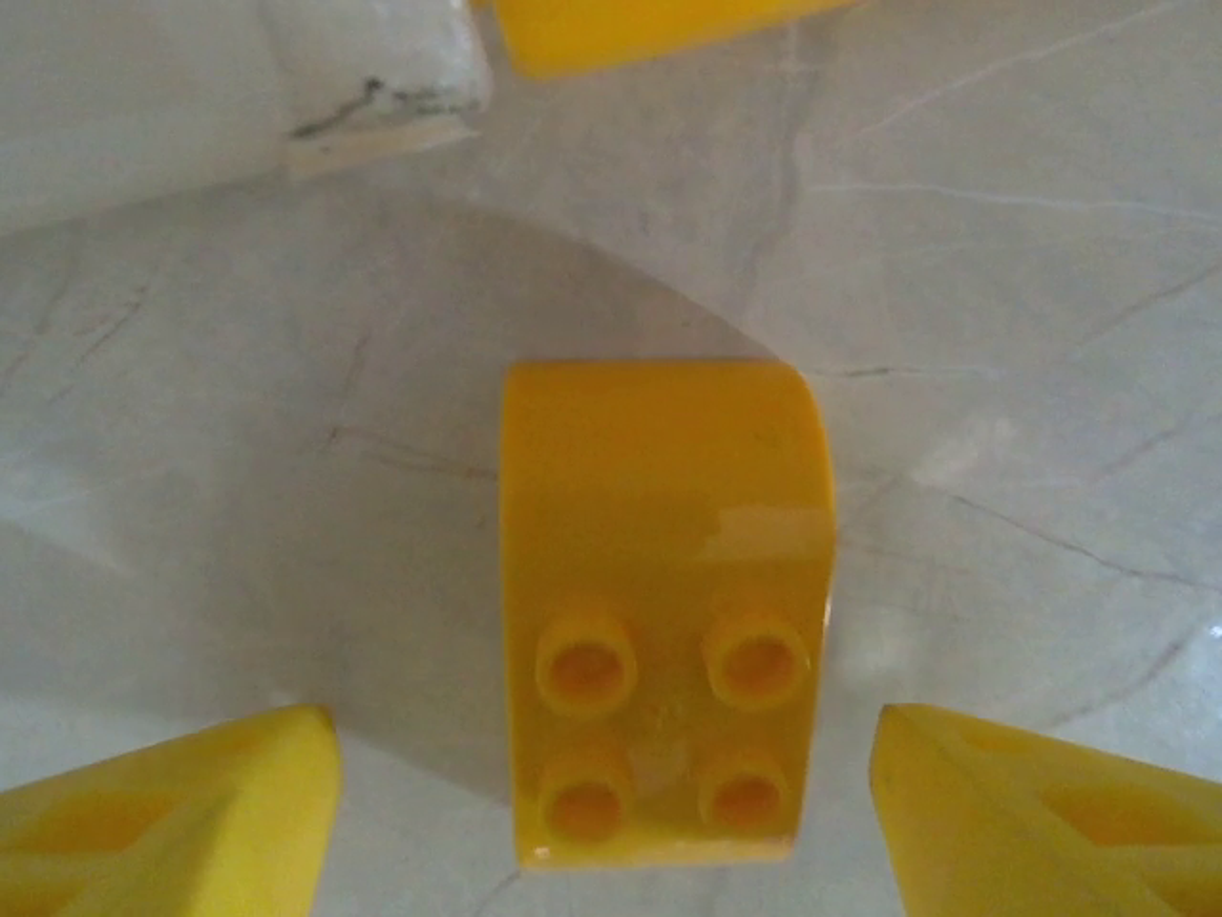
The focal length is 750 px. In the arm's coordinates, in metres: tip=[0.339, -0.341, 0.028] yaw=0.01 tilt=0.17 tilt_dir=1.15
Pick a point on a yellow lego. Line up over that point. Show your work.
Yellow lego: at (659, 612)
Spot straight below the gripper: (606, 744)
Offset right in the image ≈ 0.004 m
Offset up in the image ≈ 0.026 m
Image right, in the arm's axes = (cos(yaw), sin(yaw)) = (cos(0.01), sin(0.01)) = (1.000, 0.010)
Image up, in the arm's axes = (-sin(yaw), cos(yaw)) = (-0.010, 1.000)
Move = offset right × image right + offset up × image up = 0.004 × (1.000, 0.010) + 0.026 × (-0.010, 1.000) = (0.004, 0.026) m
Goal = tip + move = (0.339, -0.341) + (0.004, 0.026) = (0.343, -0.315) m
Length of the move = √(0.004² + 0.026²) = 0.026 m
Lined up before the move (within 0.02 m)? 0.026 ≥ 0.02, so no
